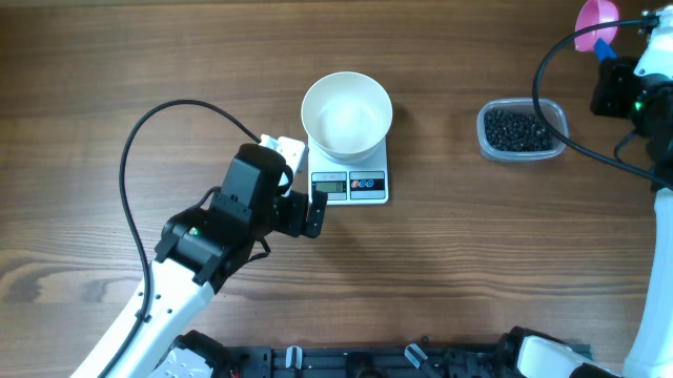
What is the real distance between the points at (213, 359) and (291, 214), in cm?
23.4
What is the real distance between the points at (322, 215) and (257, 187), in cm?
15.3
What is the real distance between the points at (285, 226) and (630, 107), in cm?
44.5
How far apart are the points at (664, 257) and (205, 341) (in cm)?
58.3
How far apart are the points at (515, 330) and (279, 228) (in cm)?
38.7
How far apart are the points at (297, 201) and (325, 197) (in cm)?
4.1
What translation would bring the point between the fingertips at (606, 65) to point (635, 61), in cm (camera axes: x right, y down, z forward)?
-1.2, 1.6, -8.3
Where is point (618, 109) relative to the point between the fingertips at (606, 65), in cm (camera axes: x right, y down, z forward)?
-2.4, 7.1, -7.0
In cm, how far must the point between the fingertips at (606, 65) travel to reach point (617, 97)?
10.3
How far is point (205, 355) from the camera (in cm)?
67.6
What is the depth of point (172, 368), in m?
0.63
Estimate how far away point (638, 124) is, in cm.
53.6
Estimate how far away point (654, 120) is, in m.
0.50
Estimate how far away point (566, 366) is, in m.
0.54
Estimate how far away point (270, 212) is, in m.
0.61
